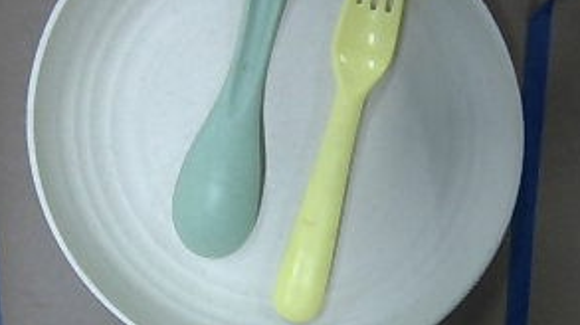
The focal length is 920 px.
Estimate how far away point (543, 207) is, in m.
0.400
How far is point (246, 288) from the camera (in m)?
0.411
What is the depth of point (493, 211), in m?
0.400
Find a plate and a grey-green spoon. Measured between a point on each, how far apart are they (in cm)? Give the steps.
Plate: at (135, 46), depth ~ 37.8 cm
Grey-green spoon: at (224, 165), depth ~ 39.0 cm
Difference in the image plane ~ 5.9 cm
Depth difference = 39.0 - 37.8 = 1.2 cm
Distance = sqrt(difference in the image plane**2 + depth difference**2) = sqrt(5.9**2 + 1.2**2) = 6.0 cm
